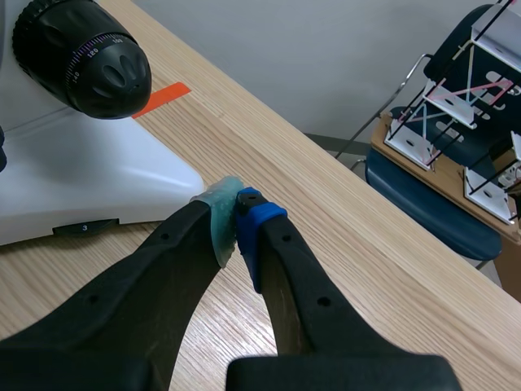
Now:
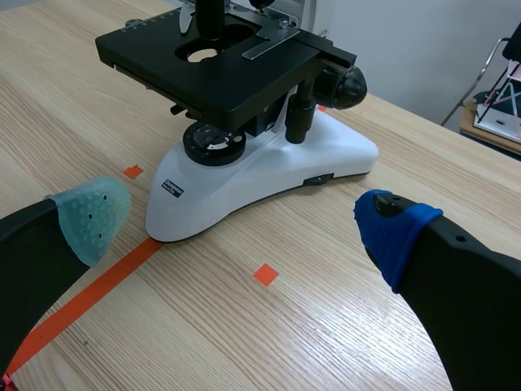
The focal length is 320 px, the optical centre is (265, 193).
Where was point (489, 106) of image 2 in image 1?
[403, 123]
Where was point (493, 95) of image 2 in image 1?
[408, 113]
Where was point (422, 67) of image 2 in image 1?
[347, 67]
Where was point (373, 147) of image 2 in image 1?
[195, 179]
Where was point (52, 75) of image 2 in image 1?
out of view
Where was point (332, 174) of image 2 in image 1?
[116, 220]
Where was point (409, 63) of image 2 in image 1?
[334, 60]
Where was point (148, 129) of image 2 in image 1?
out of view
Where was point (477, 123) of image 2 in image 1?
[388, 140]
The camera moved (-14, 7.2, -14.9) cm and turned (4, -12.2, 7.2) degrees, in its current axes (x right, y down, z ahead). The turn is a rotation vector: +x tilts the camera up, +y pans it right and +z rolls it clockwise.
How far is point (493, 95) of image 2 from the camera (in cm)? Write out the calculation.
In image 1: (408, 113)
Lens distortion: small
With the camera's turn undone = (408, 113) rotated by (-4, 12.2, -7.2) degrees = (484, 104)
Parallax in x = 484 − 493 = -9 px, too small to triangulate
Estimated depth ≈ 105.3 cm
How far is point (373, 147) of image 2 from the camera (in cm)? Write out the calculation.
In image 1: (195, 179)
Lens distortion: small
With the camera's turn undone = (195, 179) rotated by (-4, 12.2, -7.2) degrees = (264, 206)
Parallax in x = 264 − 373 = -109 px
Pixels from centre = 264 − 265 = -1 px
Depth = (focal length × move right − pixels from centre × move ahead) / parallax = (320 × (-14) − (-1) × (-14.9)) / (-109) = (-4480 − 14.9) / (-109) = -4494.9 / (-109) = 41.2 cm
